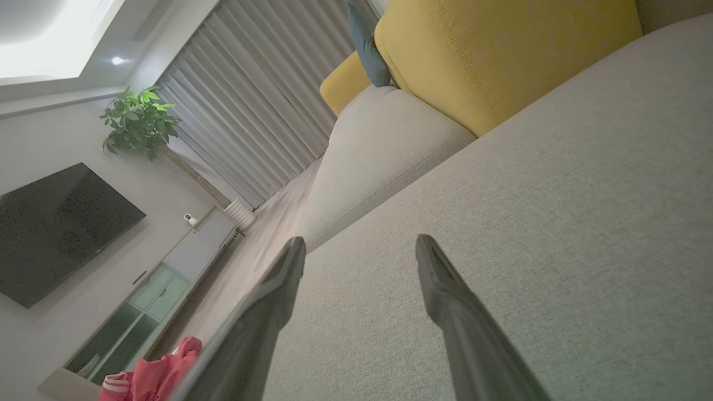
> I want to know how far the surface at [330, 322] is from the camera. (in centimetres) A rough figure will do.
~32 centimetres
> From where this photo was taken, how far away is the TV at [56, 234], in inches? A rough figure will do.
~80 inches
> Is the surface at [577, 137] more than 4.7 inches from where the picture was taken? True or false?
true
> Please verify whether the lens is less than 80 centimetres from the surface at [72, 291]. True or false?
false
